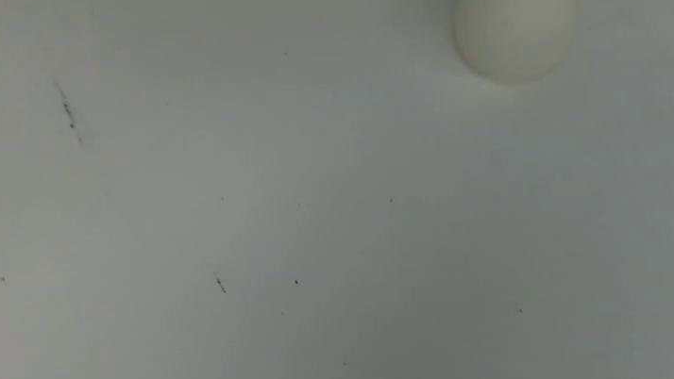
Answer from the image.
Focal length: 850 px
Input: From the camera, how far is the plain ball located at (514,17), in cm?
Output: Close to 27.0 cm.
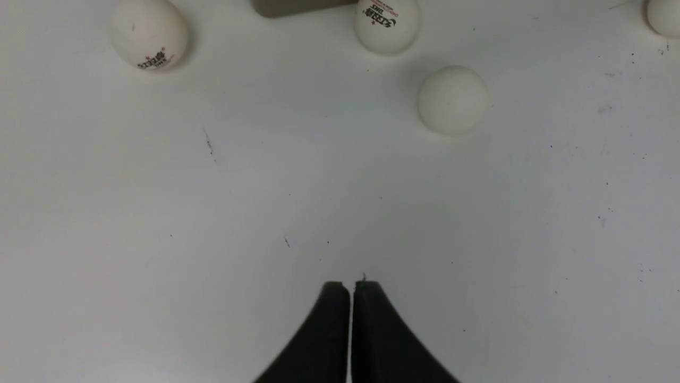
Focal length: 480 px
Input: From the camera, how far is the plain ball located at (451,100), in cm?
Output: Close to 27.4 cm.
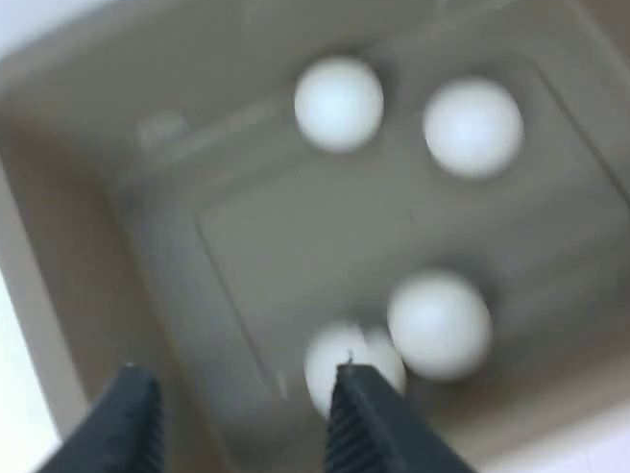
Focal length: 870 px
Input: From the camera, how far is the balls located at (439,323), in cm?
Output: Close to 35.8 cm.
